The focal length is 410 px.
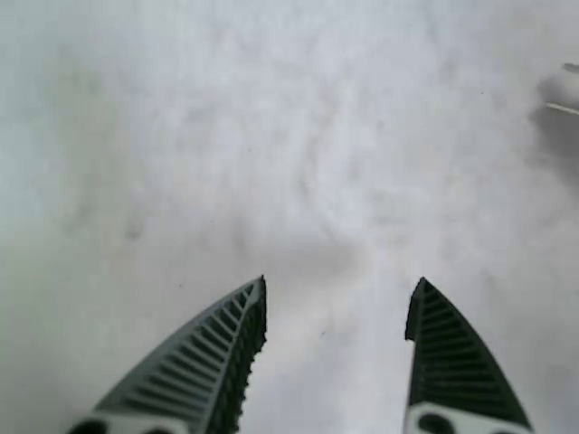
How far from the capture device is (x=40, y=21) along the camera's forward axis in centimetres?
14.5

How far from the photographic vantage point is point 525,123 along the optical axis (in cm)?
12.6

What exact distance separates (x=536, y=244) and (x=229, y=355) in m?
0.099

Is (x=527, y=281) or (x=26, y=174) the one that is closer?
(x=527, y=281)

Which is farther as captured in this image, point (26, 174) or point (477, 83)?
point (26, 174)

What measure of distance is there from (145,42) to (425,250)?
4.57 inches

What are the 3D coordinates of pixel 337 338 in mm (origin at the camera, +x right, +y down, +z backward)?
(19, 41, -134)

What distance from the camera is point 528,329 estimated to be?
128mm

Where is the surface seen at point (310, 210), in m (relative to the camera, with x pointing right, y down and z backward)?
(0.010, -0.001, -0.135)

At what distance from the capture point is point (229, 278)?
0.455ft

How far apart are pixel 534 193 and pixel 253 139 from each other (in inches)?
3.51

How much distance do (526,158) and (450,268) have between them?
41mm

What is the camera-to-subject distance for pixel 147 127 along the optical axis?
0.465 ft

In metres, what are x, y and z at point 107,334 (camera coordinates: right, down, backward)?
(-0.060, 0.043, -0.144)

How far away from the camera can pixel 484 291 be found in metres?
0.129

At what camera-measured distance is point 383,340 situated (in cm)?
13.2

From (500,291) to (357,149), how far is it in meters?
0.063

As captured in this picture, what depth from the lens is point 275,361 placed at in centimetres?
13.6

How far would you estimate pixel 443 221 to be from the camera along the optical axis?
0.426ft

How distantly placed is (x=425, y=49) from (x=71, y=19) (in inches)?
4.74
